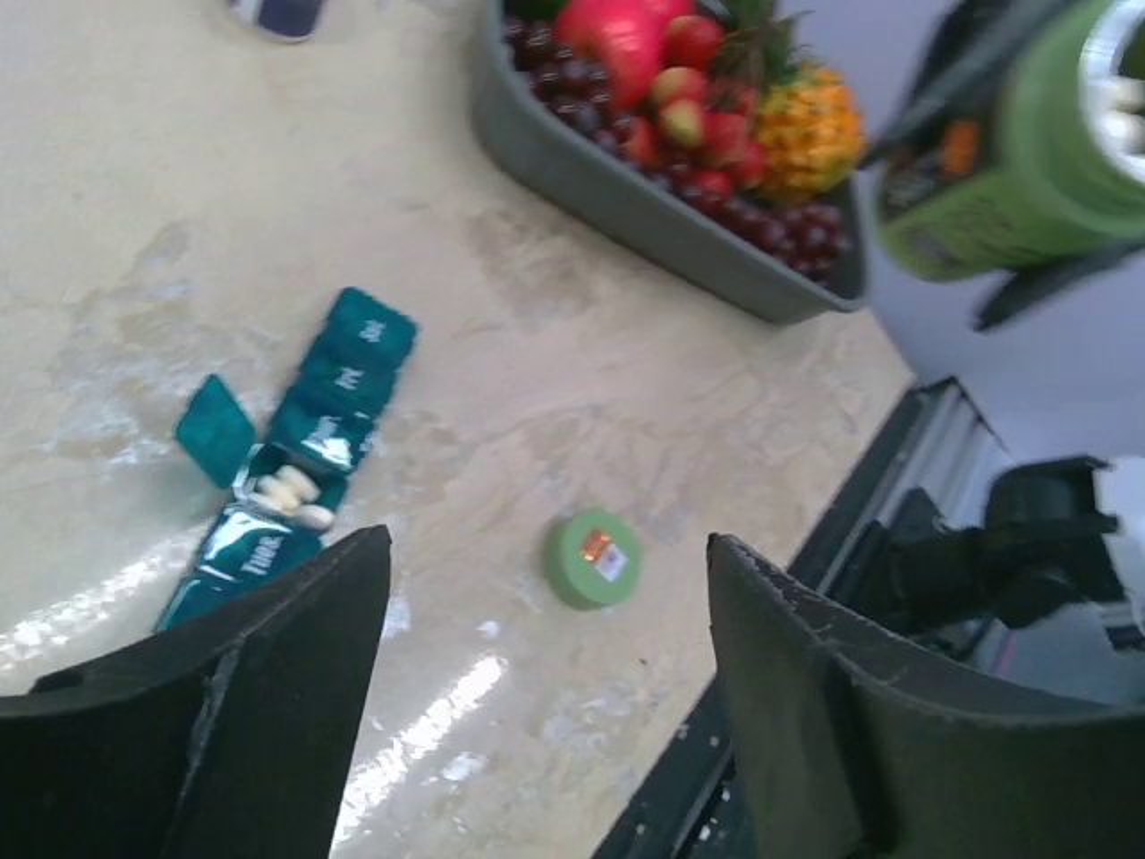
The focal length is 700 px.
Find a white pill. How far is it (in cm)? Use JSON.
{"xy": [292, 475], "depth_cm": 28.3}
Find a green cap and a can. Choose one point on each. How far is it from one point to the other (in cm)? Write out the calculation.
Green cap: at (594, 555), depth ≈ 35.1 cm
Can: at (1015, 183), depth ≈ 14.5 cm
Gap across the image ≈ 14.2 cm
Depth gap = 35.1 - 14.5 = 20.6 cm
Straight-line distance = √(gap across the image² + depth gap²) = √(14.2² + 20.6²) = 25.0 cm
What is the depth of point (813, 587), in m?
0.472
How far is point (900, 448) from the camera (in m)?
0.612
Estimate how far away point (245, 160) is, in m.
0.338
